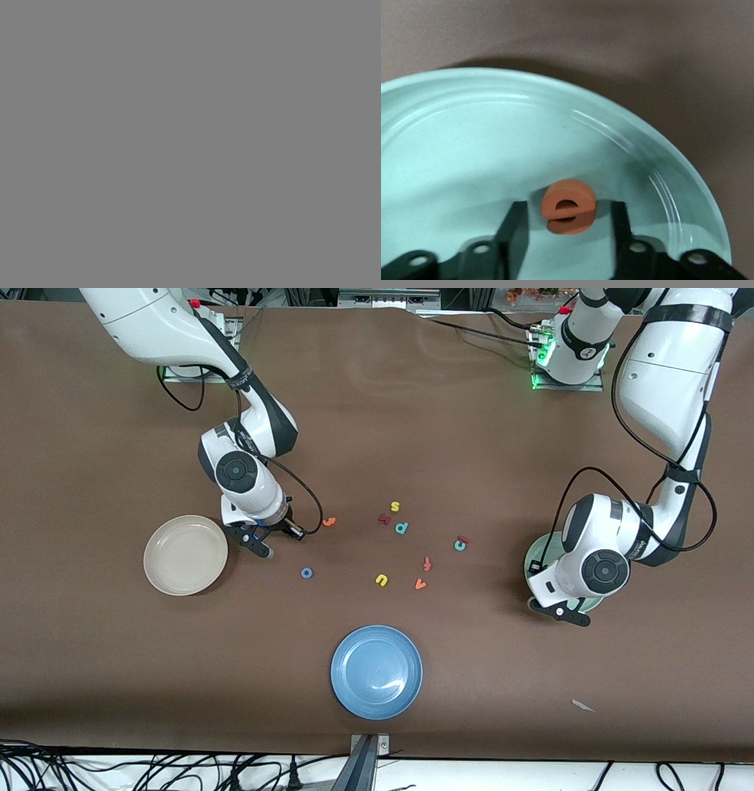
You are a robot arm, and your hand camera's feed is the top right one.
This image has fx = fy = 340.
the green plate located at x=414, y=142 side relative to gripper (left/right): Left.
